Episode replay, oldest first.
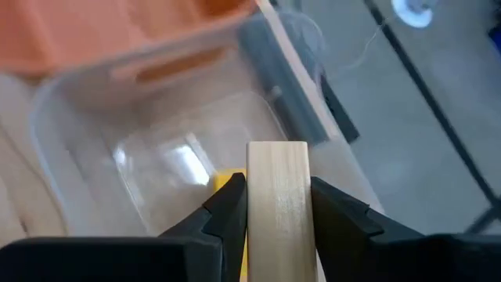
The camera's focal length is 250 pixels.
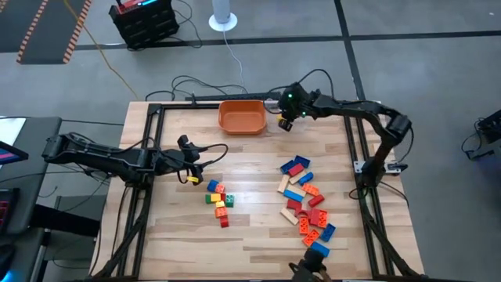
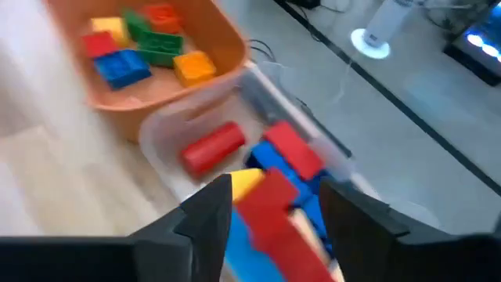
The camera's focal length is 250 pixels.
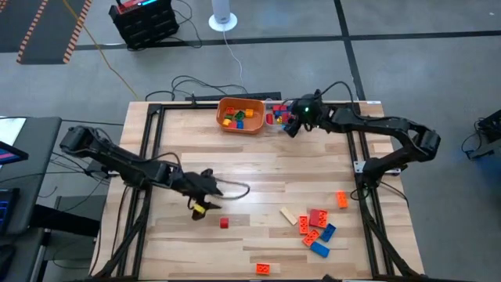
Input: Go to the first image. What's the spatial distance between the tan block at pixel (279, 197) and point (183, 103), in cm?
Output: Around 12.2 cm.
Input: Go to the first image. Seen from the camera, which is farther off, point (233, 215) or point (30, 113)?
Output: The more distant is point (30, 113).
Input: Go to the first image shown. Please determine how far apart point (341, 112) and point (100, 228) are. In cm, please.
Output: 49.1 cm
